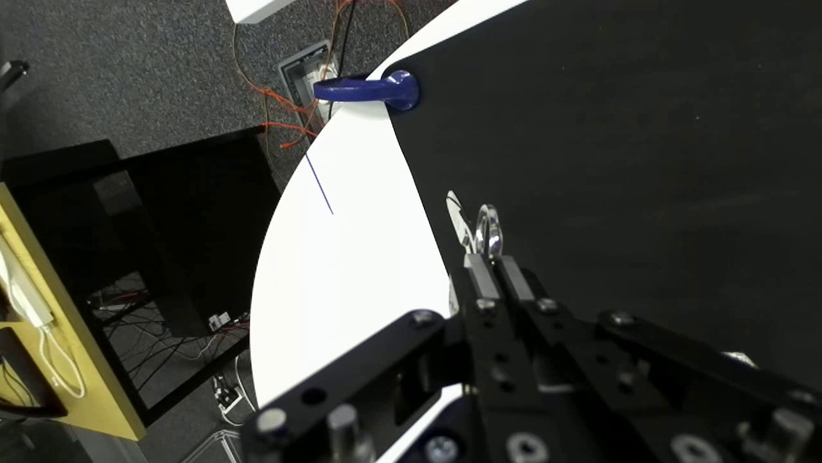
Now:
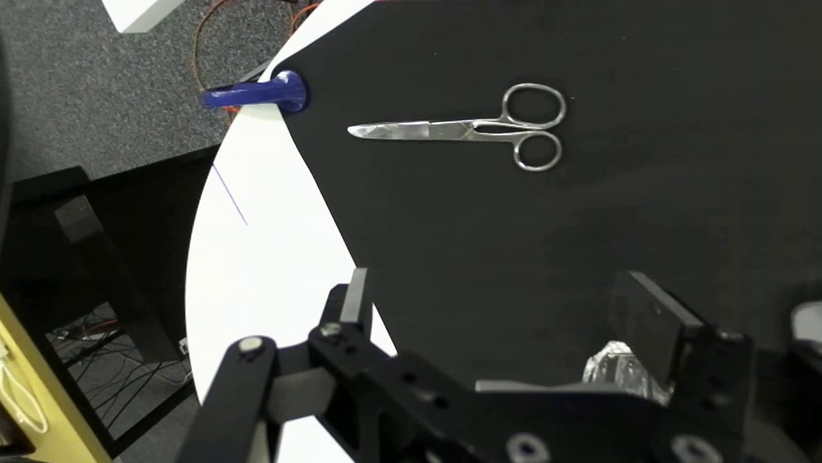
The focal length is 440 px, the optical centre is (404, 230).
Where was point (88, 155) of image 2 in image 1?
[117, 129]
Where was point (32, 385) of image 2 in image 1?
[74, 352]
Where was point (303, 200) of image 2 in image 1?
[397, 195]
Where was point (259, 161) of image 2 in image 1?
[356, 154]
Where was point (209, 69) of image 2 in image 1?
[248, 51]
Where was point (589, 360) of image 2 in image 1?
hidden
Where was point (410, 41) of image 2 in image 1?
[536, 53]
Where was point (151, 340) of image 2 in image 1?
[181, 314]
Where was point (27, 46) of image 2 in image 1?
[63, 17]
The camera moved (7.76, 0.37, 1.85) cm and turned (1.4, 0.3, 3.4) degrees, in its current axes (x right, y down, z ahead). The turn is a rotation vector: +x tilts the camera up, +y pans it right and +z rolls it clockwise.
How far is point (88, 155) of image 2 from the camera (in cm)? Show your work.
Match in image 1: (117, 129)
Lens distortion: small
Without the rotation = (117, 129) rotated by (-1.4, -0.3, -3.4) degrees = (110, 157)
Shift in x = 110 − 88 = 22 px
Pixels from centre = 110 − 404 = -294 px
Depth = (focal length × move right − pixels from centre × move ahead) ÷ shift = (440 × 7.76 − (-294) × 1.85) ÷ 22 = (3414.4 − (-543.9)) ÷ 22 = 3958.3 ÷ 22 = 179.9 cm
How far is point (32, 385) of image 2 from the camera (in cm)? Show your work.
Match in image 1: (74, 352)
Lens distortion: small
Without the rotation = (74, 352) rotated by (-1.4, -0.3, -3.4) degrees = (76, 384)
Shift in x = 76 − 32 = 44 px
Pixels from centre = 76 − 404 = -328 px
Depth = (focal length × move right − pixels from centre × move ahead) ÷ shift = (440 × 7.76 − (-328) × 1.85) ÷ 44 = (3414.4 − (-606.8)) ÷ 44 = 4021.2 ÷ 44 = 91.4 cm
